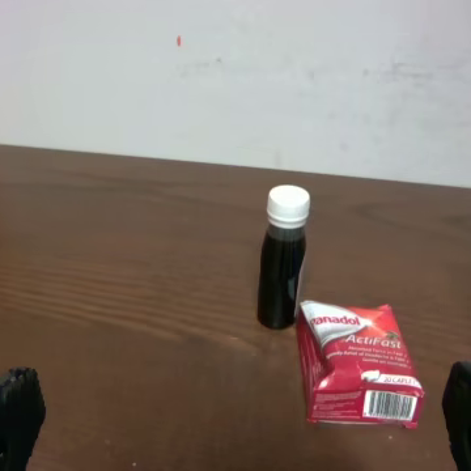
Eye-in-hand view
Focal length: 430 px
What's the actual width across the white cap at (287, 195)? Reply in plain English.
=> 0.029 meters wide.
Looking at this photo, what's the depth of the white cap at (287, 195)? Reply in plain English.
=> Estimated at 0.302 meters.
